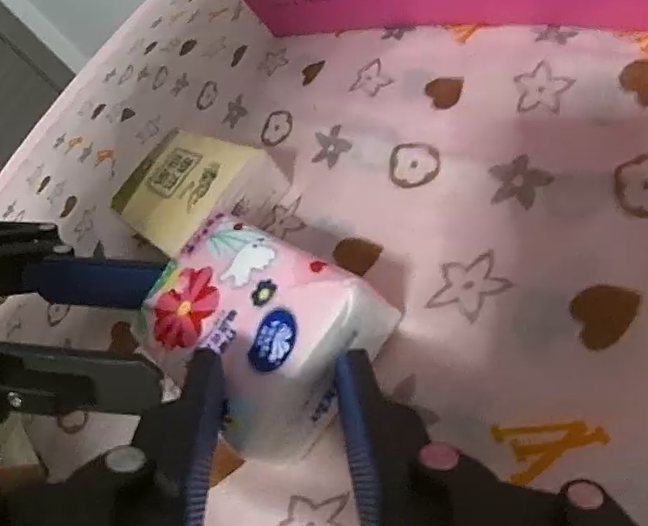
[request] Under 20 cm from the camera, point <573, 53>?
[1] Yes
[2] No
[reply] 1
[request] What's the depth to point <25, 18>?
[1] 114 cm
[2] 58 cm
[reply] 1
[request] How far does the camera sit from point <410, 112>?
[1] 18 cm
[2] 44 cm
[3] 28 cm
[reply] 1
